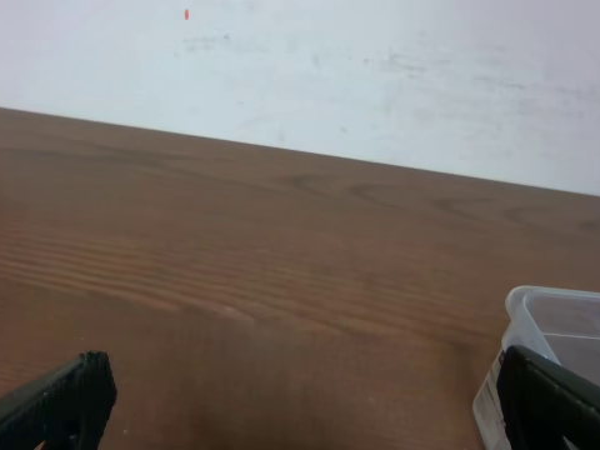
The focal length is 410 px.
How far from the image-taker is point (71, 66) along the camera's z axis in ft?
1.898

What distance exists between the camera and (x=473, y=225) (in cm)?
49.7

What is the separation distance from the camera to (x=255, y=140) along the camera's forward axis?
613mm

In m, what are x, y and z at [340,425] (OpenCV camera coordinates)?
(0.026, 0.129, 0.260)

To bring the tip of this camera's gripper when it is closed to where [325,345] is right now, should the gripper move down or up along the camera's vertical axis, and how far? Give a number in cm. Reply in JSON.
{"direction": "down", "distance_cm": 5.9}

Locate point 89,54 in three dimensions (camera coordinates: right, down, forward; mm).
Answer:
(-298, -241, 566)

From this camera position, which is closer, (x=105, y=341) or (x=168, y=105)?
(x=105, y=341)

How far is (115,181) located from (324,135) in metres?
0.292

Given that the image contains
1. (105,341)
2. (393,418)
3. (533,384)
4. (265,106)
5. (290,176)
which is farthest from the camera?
(265,106)

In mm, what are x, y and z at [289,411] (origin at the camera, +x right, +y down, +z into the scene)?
(-7, 122, 264)

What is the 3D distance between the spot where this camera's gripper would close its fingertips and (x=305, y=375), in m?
0.206

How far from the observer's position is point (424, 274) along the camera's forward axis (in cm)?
40.3

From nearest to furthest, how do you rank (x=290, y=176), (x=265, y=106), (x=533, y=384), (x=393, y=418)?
(x=533, y=384), (x=393, y=418), (x=290, y=176), (x=265, y=106)

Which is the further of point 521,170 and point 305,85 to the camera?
point 521,170

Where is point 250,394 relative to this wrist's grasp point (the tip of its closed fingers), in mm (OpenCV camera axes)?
(-31, 79, 175)

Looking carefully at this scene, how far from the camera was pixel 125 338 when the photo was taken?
296mm

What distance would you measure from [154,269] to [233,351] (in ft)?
0.382

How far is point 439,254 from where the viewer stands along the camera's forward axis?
43.6cm

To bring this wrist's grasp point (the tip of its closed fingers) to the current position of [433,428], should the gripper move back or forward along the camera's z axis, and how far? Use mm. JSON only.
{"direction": "forward", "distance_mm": 171}

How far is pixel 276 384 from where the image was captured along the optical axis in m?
0.279

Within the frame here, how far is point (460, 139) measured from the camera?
22.86 inches

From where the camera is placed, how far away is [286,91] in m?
0.568

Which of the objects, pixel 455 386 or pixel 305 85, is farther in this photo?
pixel 305 85

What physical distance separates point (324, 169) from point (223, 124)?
0.167 meters

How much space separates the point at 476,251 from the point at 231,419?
32.2 centimetres

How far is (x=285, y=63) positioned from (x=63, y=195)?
323mm

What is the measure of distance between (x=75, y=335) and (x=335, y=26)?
0.453 metres
